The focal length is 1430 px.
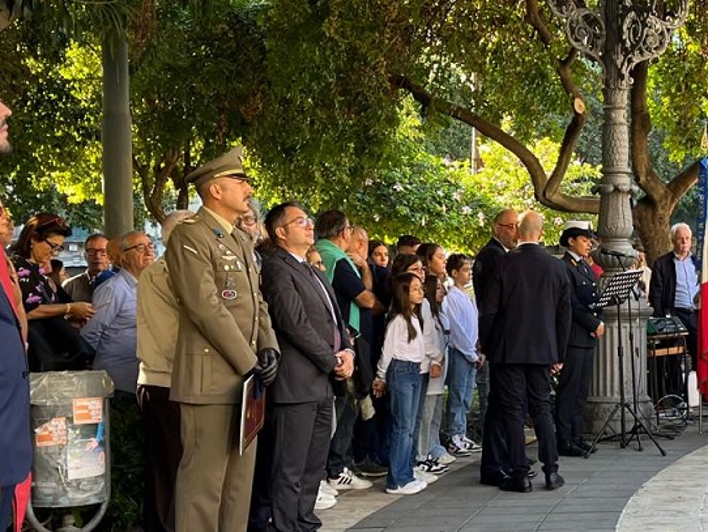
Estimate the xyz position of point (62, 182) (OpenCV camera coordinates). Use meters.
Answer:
(-5.55, -1.60, 28.28)

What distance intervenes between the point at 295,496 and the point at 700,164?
9.56 meters

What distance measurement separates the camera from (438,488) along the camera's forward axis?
1039cm

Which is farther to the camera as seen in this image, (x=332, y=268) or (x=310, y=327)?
(x=332, y=268)

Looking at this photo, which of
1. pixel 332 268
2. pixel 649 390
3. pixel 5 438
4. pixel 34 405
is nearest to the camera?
pixel 5 438

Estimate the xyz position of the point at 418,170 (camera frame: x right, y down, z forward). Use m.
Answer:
(1.36, -1.99, 29.83)

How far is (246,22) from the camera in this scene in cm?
1971

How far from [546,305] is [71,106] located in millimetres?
12576

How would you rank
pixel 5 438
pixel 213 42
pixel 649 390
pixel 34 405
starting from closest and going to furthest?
1. pixel 5 438
2. pixel 34 405
3. pixel 649 390
4. pixel 213 42

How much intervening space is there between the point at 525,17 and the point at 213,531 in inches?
558

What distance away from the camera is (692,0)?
60.2 ft

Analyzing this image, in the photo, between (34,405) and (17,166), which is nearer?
(34,405)

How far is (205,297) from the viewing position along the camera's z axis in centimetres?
682

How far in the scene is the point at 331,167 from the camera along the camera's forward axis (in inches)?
807

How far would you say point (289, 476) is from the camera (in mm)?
7558

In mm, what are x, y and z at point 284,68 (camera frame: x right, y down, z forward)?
(-860, -2476, 18177)

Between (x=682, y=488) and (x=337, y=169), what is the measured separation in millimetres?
11364

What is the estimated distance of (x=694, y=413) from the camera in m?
15.2

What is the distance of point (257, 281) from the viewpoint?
7.23 m

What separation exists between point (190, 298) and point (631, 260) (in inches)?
278

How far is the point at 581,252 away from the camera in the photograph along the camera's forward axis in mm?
12153

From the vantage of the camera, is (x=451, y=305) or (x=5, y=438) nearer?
(x=5, y=438)

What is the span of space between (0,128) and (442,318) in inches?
301
